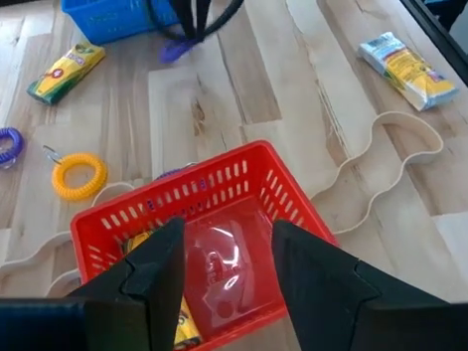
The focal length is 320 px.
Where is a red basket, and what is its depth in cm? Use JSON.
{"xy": [239, 187], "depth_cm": 26.5}
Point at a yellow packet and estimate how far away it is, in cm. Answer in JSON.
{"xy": [398, 64], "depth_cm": 30.9}
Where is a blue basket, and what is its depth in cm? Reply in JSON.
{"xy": [109, 20], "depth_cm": 38.3}
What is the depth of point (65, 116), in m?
0.354
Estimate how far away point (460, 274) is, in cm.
22.7
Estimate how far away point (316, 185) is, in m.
0.276
